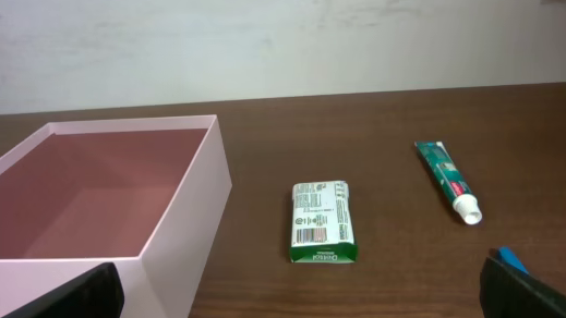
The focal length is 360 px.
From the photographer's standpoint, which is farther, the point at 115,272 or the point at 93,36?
the point at 93,36

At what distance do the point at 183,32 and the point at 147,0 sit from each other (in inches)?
2.75

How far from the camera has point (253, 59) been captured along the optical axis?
593mm

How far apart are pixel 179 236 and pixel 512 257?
26.6 cm

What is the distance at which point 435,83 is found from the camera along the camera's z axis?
58.9cm

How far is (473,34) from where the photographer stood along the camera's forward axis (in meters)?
0.54

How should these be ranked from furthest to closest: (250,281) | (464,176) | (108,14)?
(108,14), (464,176), (250,281)

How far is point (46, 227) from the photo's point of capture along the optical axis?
38.7 cm

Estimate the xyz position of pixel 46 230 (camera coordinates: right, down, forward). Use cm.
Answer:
(-25.4, 7.7, 38.5)

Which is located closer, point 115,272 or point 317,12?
point 115,272

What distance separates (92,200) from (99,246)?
0.282 ft

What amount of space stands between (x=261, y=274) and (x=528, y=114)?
0.44 meters

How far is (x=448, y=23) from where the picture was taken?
53.2 centimetres

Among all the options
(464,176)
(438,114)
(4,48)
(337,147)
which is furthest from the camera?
(4,48)

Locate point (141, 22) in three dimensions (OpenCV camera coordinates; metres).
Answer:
(-0.230, -0.223, 0.574)

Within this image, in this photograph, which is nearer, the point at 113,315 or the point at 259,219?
the point at 113,315

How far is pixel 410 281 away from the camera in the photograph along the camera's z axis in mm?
284

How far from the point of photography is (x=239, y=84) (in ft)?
2.04

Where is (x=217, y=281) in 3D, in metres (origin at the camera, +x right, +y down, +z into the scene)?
(-0.055, 0.104, 0.304)

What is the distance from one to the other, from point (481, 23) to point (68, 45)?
677 mm

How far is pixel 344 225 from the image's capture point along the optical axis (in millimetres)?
303

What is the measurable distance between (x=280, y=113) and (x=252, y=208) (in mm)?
229

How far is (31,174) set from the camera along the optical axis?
1.202 ft
